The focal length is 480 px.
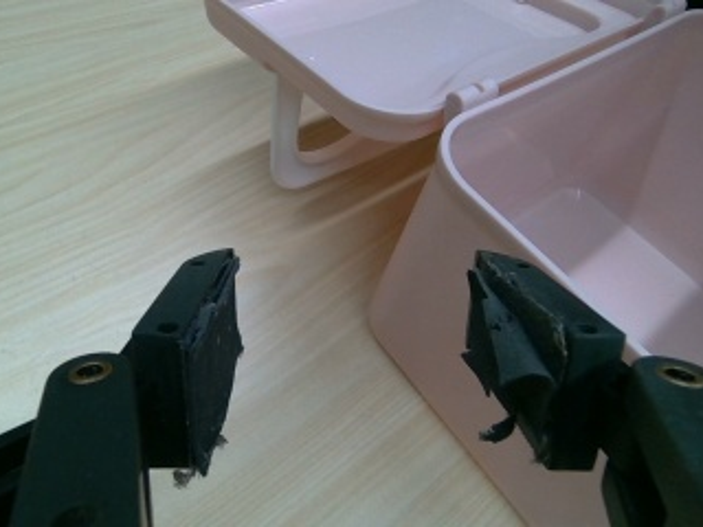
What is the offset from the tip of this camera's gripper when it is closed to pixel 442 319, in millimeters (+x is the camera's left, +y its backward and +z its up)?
(-36, -86, -17)

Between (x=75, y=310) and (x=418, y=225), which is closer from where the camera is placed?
(x=418, y=225)

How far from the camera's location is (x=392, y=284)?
22.0 cm

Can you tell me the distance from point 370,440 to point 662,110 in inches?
9.89

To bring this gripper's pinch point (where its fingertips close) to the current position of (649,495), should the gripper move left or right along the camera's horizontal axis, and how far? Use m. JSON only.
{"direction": "right", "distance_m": 0.039}

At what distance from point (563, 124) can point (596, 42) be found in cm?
3.9

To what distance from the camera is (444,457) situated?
0.230 meters

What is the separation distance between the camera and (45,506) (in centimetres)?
4.5

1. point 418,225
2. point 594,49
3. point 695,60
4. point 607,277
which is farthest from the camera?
point 607,277

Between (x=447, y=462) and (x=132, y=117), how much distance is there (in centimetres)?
28.1

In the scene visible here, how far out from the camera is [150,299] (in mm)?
240

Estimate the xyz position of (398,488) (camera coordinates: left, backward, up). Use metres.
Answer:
(-0.021, -0.218, -0.102)

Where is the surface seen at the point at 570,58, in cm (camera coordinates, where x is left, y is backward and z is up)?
(-10.0, -22.6, 9.4)

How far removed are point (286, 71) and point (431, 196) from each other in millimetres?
87

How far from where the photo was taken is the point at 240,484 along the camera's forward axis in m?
0.205

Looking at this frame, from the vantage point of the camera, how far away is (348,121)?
18.8 centimetres

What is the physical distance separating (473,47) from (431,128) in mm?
103

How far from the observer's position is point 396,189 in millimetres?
319

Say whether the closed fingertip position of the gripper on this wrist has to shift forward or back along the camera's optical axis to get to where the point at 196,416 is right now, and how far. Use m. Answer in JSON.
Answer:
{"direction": "back", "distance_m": 0.042}

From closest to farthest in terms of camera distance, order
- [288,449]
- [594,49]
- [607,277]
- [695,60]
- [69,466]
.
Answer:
[69,466] < [288,449] < [594,49] < [695,60] < [607,277]

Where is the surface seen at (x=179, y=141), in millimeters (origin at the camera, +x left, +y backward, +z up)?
(113, -302, 80)

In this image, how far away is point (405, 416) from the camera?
0.237 metres

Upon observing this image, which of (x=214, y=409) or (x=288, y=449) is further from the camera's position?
(x=288, y=449)

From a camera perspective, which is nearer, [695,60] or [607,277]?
[695,60]

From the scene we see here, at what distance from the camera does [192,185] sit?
0.285m

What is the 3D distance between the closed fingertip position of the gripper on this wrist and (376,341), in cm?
14.7

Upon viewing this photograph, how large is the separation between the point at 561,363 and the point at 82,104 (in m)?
0.333
